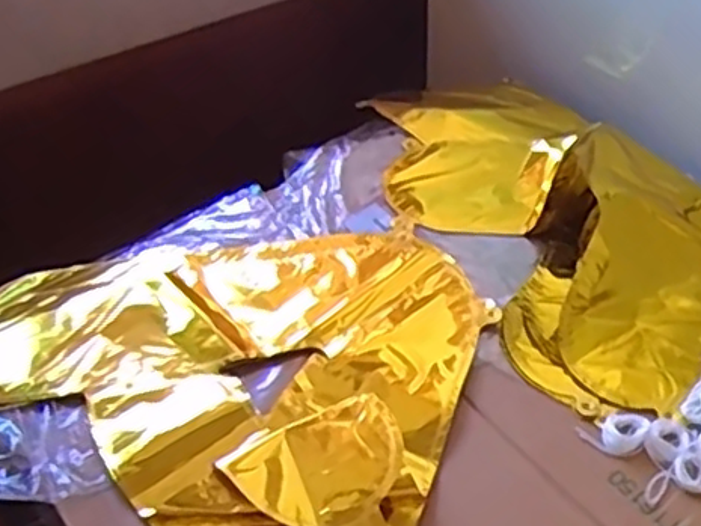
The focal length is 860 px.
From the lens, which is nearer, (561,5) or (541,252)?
(541,252)

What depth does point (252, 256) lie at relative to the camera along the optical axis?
0.71 metres

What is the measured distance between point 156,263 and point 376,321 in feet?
0.64

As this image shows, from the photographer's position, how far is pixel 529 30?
1.18 m

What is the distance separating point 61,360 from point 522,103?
1.639 ft

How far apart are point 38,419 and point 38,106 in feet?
1.76

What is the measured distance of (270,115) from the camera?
1.19m

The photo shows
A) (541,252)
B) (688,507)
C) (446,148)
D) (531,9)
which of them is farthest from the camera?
(531,9)

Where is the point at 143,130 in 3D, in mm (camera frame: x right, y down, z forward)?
(-262, -169, 1117)

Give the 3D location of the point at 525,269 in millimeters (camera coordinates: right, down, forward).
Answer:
(140, 5, 684)

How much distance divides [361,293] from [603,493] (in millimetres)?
232

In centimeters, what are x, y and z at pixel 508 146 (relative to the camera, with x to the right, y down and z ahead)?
(14.8, -10.8, 79.9)

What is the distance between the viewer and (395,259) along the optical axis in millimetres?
686

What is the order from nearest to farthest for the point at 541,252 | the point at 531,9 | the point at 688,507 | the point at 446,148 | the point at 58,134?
the point at 688,507, the point at 541,252, the point at 446,148, the point at 58,134, the point at 531,9

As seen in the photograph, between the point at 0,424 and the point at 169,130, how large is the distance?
2.019 feet

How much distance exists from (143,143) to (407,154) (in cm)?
46.1

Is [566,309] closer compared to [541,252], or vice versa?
[566,309]

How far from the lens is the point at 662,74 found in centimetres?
118.5

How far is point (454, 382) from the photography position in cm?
60.4

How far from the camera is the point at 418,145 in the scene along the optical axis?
0.81 m

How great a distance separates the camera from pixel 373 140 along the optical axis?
824 millimetres

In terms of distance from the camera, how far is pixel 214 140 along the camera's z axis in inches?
46.61
